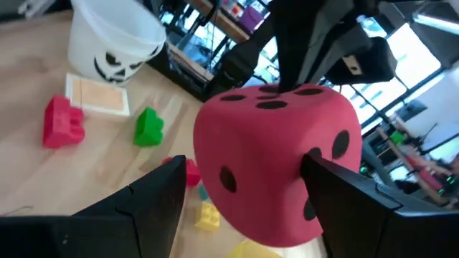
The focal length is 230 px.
> What distance separates the die near <276, 155> from the camera in inches? Roughly is fine.
4
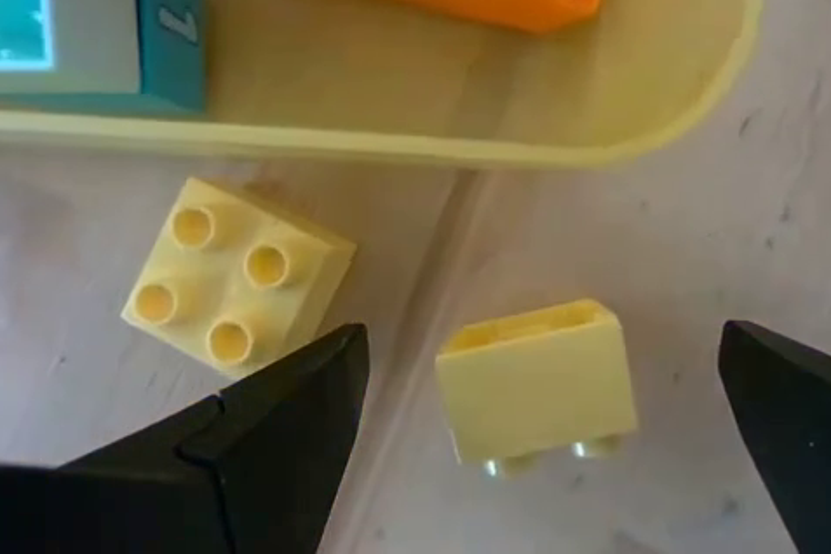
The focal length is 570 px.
> What distance separates the pale yellow block from the camera in inches? Roughly is fine.
4
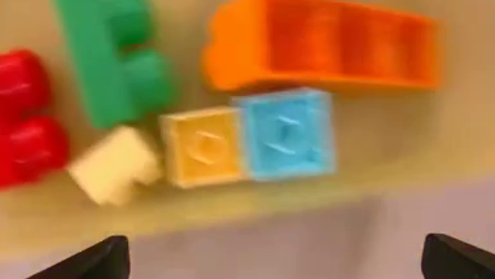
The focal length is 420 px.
> What distance separates the yellow square block near <202, 147> from the camera in inches? Roughly is fine.
7
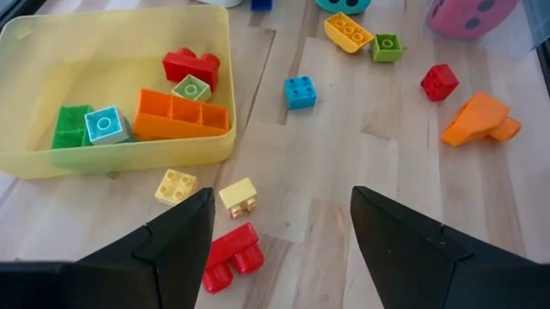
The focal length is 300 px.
> What distance separates the yellow bin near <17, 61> from the camera in inches? Roughly is fine.
14
